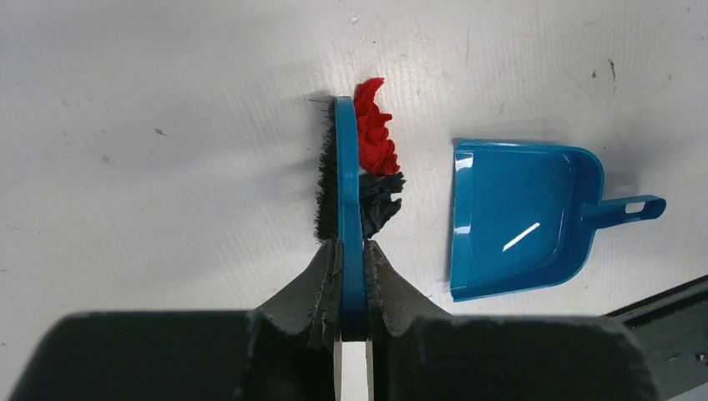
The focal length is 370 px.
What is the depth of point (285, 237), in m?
0.25
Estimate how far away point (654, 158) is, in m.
0.31
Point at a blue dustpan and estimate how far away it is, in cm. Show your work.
Pixel: (532, 209)
Edges: (556, 284), (561, 146)
Size in pixels = √((561 - 556)² + (284 - 146)²) = 138 px
Real size ≈ 11.6 cm
Depth = focal length × real size / size in pixels = 370 × 11.6 / 138 = 31.1 cm
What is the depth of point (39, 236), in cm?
21.0
